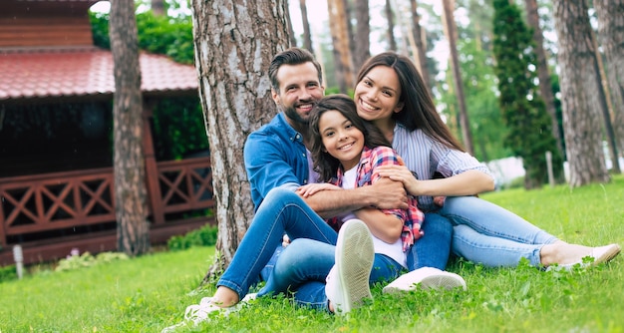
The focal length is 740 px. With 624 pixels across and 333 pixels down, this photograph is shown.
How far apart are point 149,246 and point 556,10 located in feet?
26.2

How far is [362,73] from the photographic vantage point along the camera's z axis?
4.72m

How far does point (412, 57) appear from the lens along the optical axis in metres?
46.3

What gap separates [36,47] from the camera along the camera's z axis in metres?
16.7

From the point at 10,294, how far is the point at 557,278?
24.1ft

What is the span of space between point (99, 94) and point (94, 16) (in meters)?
5.06

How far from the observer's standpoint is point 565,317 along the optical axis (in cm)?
279

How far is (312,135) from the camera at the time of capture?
15.0 feet

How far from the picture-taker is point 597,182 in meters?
12.3

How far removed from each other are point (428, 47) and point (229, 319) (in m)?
46.1

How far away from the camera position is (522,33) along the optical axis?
20406mm

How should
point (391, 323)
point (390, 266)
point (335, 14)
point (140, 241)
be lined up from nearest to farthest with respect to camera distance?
point (391, 323) → point (390, 266) → point (140, 241) → point (335, 14)

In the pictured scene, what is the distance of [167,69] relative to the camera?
16016 mm

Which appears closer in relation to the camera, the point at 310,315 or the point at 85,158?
the point at 310,315

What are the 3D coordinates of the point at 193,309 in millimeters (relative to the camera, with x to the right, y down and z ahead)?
(-663, 803, 4172)

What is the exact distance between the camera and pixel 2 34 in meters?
16.3

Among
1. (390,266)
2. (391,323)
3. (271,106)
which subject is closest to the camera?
(391,323)

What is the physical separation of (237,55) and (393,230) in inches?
84.6

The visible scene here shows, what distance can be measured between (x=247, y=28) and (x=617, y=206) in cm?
407

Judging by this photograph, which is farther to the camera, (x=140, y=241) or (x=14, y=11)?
(x=14, y=11)

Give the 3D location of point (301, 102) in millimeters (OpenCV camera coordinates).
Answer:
(-68, -416, 4809)

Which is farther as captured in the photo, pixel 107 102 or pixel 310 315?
pixel 107 102

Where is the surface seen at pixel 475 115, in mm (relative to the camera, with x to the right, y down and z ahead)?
(8477, -2654, 38438)
